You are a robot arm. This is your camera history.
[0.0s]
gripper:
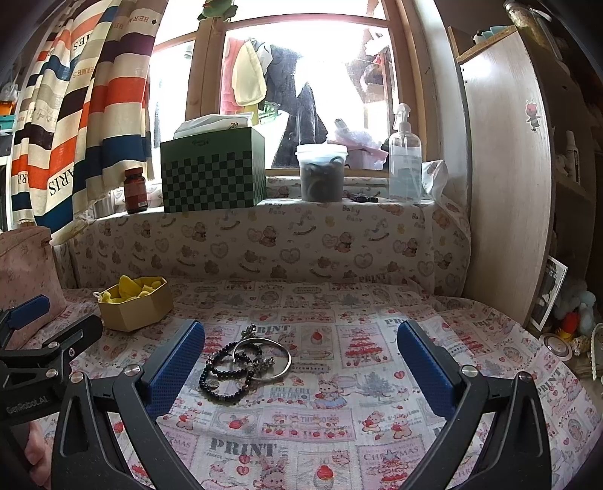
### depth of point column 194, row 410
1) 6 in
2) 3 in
1) 6 in

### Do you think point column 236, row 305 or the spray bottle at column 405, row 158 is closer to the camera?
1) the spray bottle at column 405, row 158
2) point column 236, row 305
2) point column 236, row 305

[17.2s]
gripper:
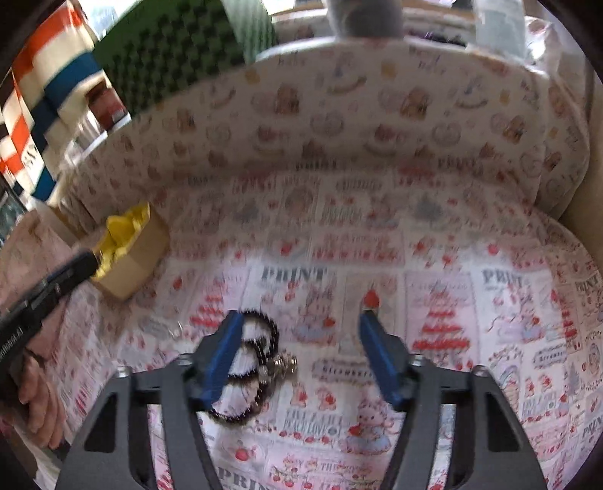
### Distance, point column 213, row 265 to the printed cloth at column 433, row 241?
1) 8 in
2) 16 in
1) 8 in

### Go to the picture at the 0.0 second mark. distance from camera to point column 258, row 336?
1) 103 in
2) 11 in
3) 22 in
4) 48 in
2) 11 in

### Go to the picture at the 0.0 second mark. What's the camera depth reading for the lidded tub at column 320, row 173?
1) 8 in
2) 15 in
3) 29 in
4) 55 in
2) 15 in

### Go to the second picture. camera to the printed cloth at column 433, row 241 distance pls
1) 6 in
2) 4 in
1) 6 in

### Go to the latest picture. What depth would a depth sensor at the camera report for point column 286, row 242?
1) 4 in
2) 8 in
2) 8 in

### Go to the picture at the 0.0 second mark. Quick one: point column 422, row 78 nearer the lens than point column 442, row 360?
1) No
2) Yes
1) No

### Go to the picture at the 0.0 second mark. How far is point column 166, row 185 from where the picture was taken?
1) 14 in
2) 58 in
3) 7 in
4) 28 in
1) 14 in

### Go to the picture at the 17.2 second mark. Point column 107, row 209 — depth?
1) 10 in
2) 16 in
2) 16 in

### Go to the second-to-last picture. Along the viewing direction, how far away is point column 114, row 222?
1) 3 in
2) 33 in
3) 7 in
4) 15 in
4) 15 in

